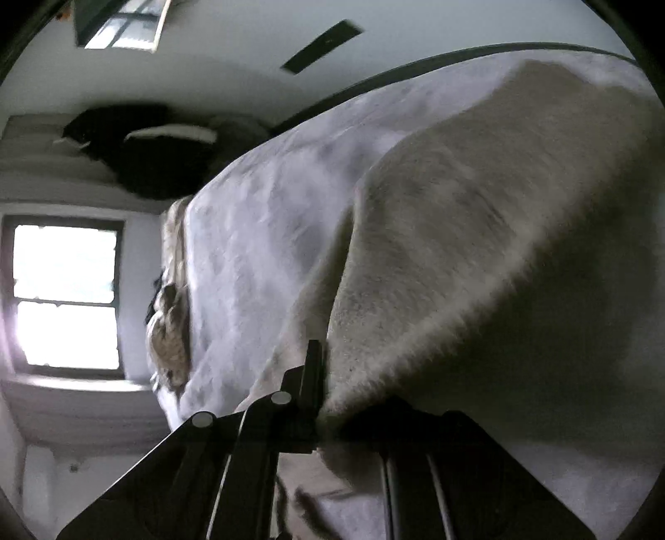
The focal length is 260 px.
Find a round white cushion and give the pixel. No round white cushion in view
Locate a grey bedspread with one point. (x=258, y=258)
